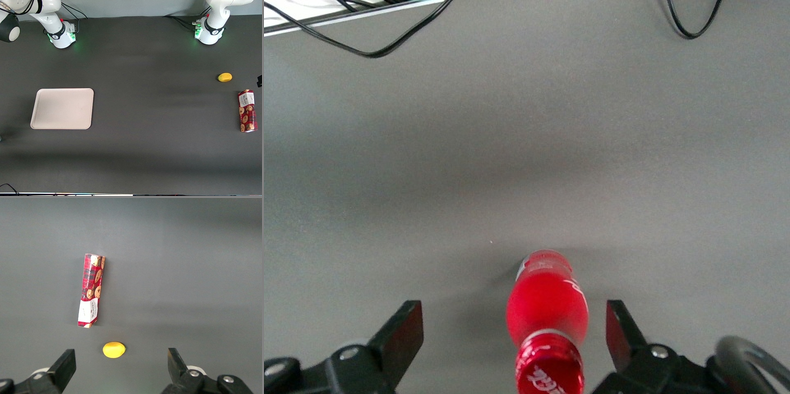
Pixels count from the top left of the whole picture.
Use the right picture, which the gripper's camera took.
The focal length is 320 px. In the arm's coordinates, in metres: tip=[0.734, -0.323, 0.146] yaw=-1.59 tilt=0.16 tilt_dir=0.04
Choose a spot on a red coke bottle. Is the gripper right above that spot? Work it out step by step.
Red coke bottle: at (548, 305)
Going straight down, the gripper lands at: (516, 284)
Offset right in the image ≈ 0.018 m
Offset up in the image ≈ -0.005 m
Image right, in the arm's axes = (cos(yaw), sin(yaw)) = (cos(-1.59), sin(-1.59)) = (-0.019, -1.000)
Image up, in the arm's axes = (-sin(yaw), cos(yaw)) = (1.000, -0.019)
Move = offset right × image right + offset up × image up = 0.018 × (-0.019, -1.000) + (-0.005) × (1.000, -0.019) = (-0.005, -0.018) m
New position = tip + move = (0.734, -0.323) + (-0.005, -0.018) = (0.729, -0.341) m
Length of the move = √((-0.005)² + (-0.018)²) = 0.019 m
Lined up (within 0.02 m)? 0.019 < 0.02, so yes
